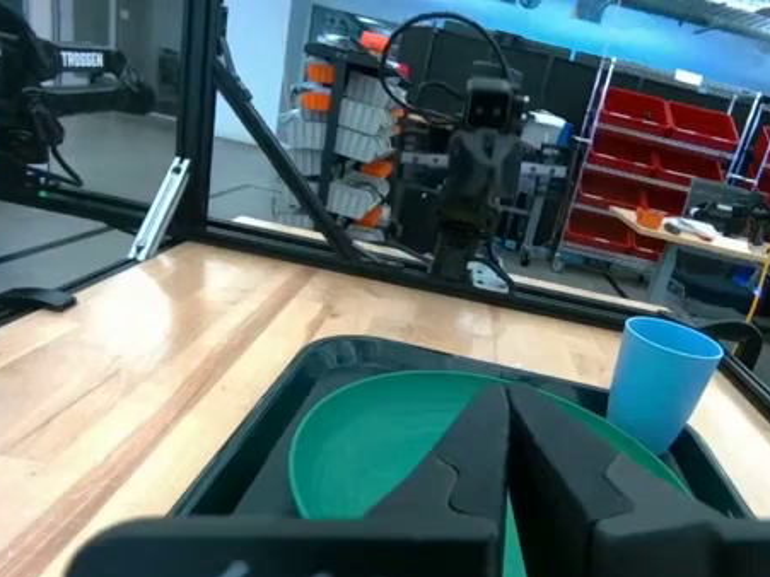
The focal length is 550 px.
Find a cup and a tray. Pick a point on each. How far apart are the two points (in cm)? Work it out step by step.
Cup: pixel (668, 361), depth ~ 41.0 cm
Tray: pixel (243, 483), depth ~ 32.1 cm
Gap in the image plane ~ 29.0 cm
Depth gap = 41.0 - 32.1 = 8.9 cm
Straight-line distance = sqrt(gap in the image plane**2 + depth gap**2) = sqrt(29.0**2 + 8.9**2) = 30.3 cm
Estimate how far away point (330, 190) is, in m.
2.92
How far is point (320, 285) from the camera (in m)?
0.67
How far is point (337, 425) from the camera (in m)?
0.36
